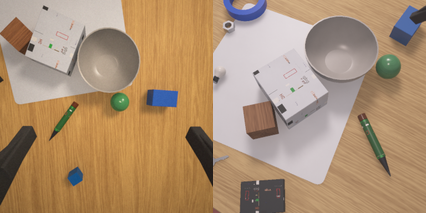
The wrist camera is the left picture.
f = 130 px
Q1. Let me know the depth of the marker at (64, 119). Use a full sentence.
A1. From the lens, the marker at (64, 119) is about 39.4 centimeters away.

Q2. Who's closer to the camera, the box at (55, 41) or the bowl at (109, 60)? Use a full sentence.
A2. The nearer to the camera, of the box at (55, 41) and the bowl at (109, 60), is the box.

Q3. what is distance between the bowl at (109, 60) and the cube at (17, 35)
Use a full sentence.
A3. In the real scene, the bowl at (109, 60) and the cube at (17, 35) are separated by 23.9 centimeters, point to point.

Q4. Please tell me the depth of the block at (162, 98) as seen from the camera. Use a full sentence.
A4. The distance between the lens and the block at (162, 98) is 39.7 centimeters.

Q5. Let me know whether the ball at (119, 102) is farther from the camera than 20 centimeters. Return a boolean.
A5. true

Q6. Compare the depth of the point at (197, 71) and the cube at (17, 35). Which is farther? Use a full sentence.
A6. From the camera's viewpoint, the farther of the point at (197, 71) and the cube at (17, 35) is the point at (197, 71).

